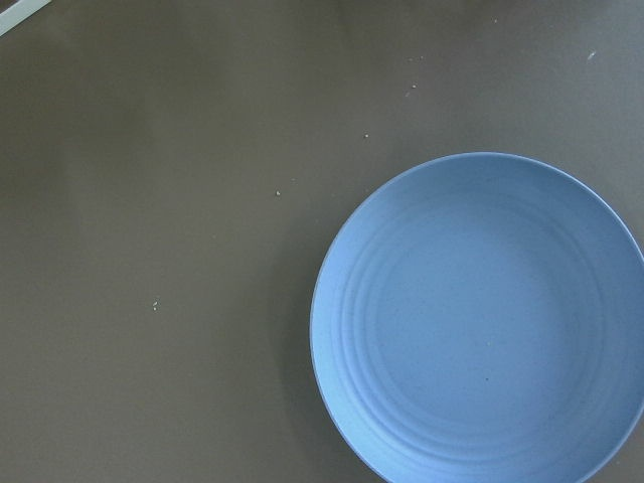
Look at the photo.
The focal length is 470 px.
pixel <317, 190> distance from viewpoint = 33 cm
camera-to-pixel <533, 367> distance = 32 cm
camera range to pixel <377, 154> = 33 cm
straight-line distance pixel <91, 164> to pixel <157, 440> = 19 cm
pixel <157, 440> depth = 31 cm
